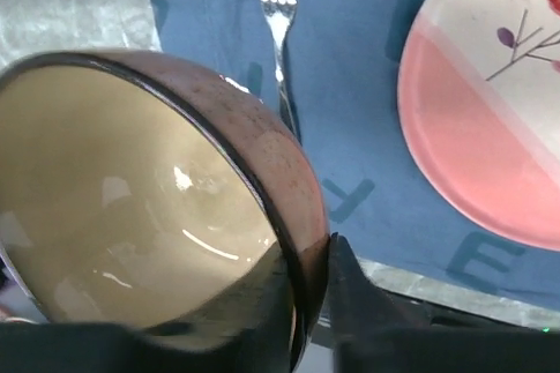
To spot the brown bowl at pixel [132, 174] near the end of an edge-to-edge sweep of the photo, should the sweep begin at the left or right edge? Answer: right
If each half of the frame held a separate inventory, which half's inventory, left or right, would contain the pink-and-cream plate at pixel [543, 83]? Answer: right
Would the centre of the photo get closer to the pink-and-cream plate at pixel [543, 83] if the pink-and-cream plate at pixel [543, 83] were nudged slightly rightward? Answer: no
